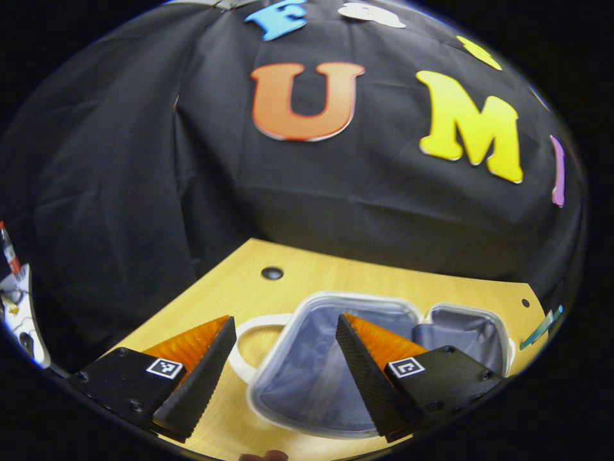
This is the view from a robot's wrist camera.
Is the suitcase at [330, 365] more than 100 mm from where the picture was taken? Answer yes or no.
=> yes
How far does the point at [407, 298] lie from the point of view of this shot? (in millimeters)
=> approximately 410 mm
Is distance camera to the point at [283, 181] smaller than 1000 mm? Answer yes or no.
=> yes
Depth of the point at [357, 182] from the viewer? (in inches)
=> approximately 18.9 in
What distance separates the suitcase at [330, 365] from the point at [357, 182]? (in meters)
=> approximately 0.436 m
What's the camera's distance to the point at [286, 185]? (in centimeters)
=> approximately 52.1 cm
